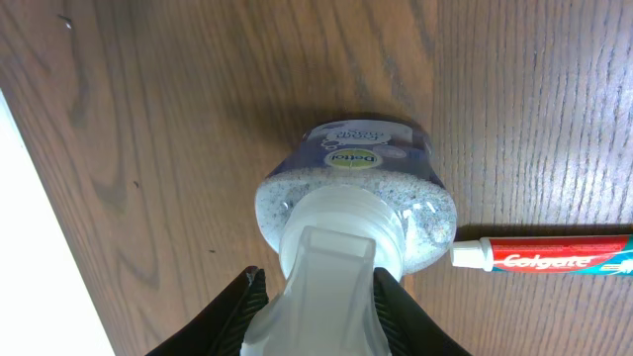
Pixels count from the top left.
Prompt: what depth is the point at [611, 244] at
Report lengths in inches. Leave out the unit.
Response: 7.4

Prompt: Let me know the depth of the point at [212, 157]. Report lengths in inches. Leave out the unit.
Response: 9.8

Prompt: In this photo, does the point at [95, 35] lie less than 14 in from the point the shot was taken from? Yes or no?
Response: Yes.

Prompt: From where this photo was taken, how far away is the point at [41, 45] in inches? Leave out the unit.
Response: 9.7

